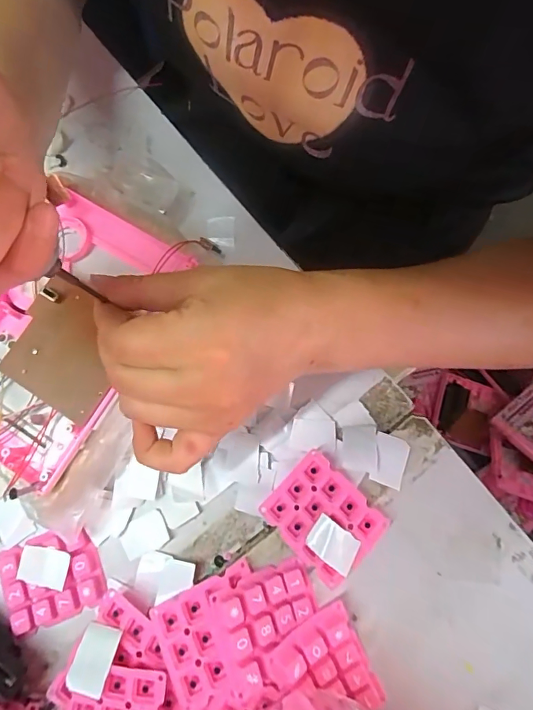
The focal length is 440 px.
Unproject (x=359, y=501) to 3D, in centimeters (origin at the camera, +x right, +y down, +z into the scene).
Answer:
(5.3, 8.4, 27.5)

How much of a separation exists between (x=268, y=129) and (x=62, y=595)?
0.30 meters

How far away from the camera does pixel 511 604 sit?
27.9 cm

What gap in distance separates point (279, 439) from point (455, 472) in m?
0.11

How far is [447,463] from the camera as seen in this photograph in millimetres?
289

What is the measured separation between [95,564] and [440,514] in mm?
211

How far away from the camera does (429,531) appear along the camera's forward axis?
283 mm

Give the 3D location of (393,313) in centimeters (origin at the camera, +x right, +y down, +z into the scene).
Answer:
(6.3, -2.2, 22.8)

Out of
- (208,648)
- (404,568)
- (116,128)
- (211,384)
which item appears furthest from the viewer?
(116,128)

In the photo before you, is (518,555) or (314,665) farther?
(518,555)

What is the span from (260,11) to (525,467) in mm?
928

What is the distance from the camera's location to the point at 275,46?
0.20 meters

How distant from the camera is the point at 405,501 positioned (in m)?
0.28

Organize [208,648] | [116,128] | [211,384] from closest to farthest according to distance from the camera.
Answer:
[211,384] → [208,648] → [116,128]

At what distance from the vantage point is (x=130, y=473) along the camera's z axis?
27.8 cm

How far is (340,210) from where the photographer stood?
1.101 ft

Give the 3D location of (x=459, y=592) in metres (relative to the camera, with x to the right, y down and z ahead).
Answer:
(0.108, 0.133, 0.279)

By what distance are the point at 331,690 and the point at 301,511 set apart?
3.43 inches

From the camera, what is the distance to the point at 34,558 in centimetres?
26.6

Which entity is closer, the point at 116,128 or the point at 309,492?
the point at 309,492

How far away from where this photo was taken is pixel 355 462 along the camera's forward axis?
28.6 centimetres

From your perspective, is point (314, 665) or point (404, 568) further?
point (404, 568)
